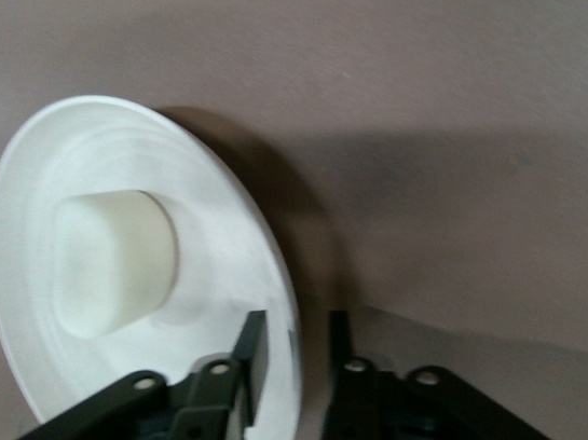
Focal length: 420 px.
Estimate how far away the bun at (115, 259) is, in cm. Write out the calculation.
True size ~ 5.4 cm
Opposite edges: (115, 192), (115, 330)
Apparent size = 330 - 192 = 138 px
Depth = focal length * true size / apparent size = 420 * 5.4 / 138 = 16.4 cm
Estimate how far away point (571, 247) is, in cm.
12.7
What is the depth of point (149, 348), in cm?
19.7
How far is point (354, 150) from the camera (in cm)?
15.3
